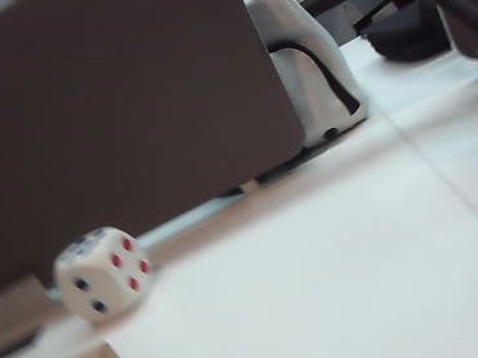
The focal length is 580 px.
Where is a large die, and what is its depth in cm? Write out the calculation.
Position in the image: (104, 270)
Edges: (61, 299), (142, 248)
Apparent size = √((142 - 61)² + (299 - 248)²) = 96 px
True size ≈ 11.0 cm
Depth = focal length × true size / apparent size = 580 × 11.0 / 96 = 66.5 cm
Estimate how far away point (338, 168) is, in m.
0.71
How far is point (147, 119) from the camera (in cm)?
74.3
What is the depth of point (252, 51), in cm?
70.5
